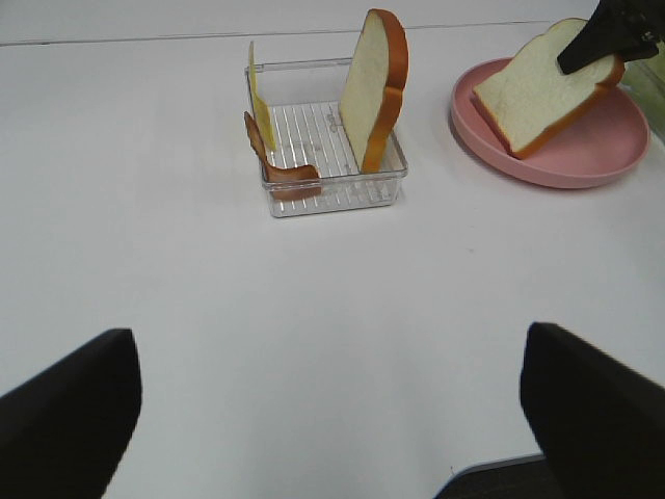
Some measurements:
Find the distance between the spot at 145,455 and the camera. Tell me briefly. Roughly 0.339 m from the viewpoint.
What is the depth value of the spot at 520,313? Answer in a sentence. It's 0.426 m away.
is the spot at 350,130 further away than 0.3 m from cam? Yep
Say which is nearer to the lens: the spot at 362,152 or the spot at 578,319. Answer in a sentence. The spot at 578,319 is closest.
